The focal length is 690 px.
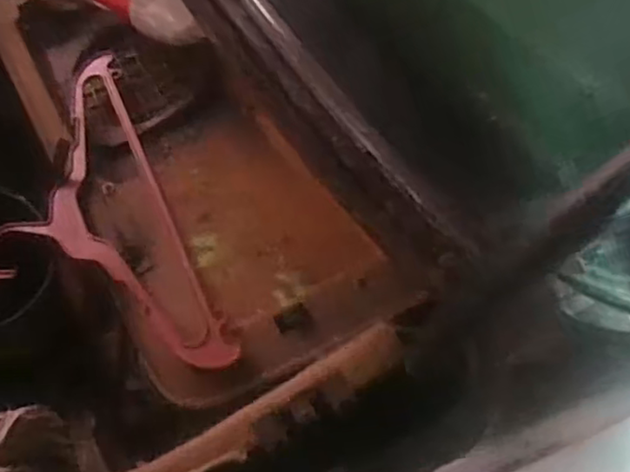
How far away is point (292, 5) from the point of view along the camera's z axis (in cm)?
63.2

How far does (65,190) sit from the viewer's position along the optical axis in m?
0.683

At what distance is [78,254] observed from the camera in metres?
0.637

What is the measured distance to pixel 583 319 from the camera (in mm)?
427

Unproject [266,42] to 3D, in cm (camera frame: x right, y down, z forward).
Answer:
(-3.5, -13.8, 49.4)

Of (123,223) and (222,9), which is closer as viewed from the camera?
(222,9)

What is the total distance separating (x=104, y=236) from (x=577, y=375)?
1.416 feet

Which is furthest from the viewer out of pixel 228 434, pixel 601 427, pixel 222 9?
pixel 222 9

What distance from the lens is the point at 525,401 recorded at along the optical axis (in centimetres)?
42.3

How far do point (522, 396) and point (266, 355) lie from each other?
9.16 inches

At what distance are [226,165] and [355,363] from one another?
28.7 cm

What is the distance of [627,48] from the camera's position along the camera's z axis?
0.586 metres

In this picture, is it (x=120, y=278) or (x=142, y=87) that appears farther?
(x=142, y=87)

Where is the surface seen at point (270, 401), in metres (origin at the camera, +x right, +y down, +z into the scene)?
(-0.031, 0.114, 0.469)

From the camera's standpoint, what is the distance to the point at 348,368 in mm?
473

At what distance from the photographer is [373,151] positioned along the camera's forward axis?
0.462m

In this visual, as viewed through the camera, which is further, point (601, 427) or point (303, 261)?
point (303, 261)

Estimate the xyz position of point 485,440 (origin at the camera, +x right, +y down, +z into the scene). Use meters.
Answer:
(0.100, 0.122, 0.419)

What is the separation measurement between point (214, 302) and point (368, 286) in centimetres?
13.6

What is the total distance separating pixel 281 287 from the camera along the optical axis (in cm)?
61.5

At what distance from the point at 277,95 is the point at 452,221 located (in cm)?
15.0

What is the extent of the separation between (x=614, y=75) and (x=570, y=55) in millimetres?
39

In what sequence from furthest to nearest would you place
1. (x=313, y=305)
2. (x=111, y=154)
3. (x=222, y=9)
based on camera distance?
1. (x=111, y=154)
2. (x=313, y=305)
3. (x=222, y=9)
